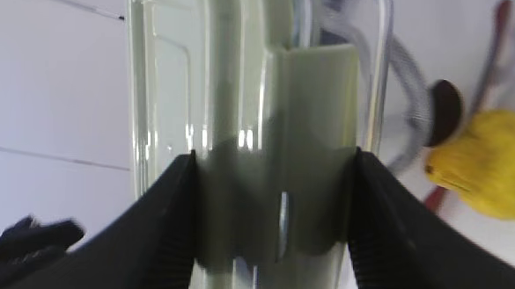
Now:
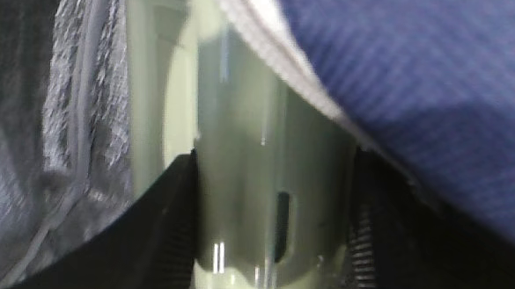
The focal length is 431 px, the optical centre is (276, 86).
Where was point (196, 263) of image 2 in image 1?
moved
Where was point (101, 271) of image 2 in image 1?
on the gripper
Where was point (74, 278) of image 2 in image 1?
on the gripper
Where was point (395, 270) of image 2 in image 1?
on the gripper
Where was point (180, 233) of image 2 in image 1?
on the gripper
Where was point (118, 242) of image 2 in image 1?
on the gripper
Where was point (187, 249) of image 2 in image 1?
on the gripper
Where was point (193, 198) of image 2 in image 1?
on the gripper
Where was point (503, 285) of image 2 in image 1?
on the gripper
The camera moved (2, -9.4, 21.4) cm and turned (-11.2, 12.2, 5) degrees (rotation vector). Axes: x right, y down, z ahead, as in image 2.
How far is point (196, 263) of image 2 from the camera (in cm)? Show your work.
Match in image 1: it moved, so can't triangulate
Estimated depth ≈ 10.7 cm
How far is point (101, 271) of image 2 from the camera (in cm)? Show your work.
Match in image 1: it moves with the camera, so can't triangulate
Estimated depth ≈ 6.6 cm
